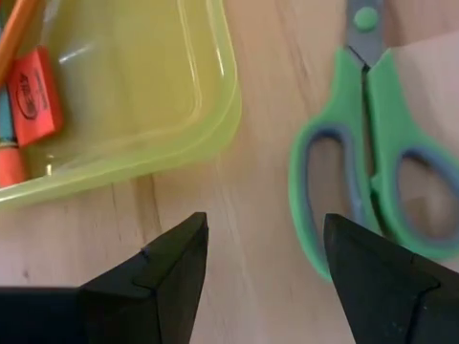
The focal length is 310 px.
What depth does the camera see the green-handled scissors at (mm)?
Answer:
140 mm.
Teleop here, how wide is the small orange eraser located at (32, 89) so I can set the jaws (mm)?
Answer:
22 mm.
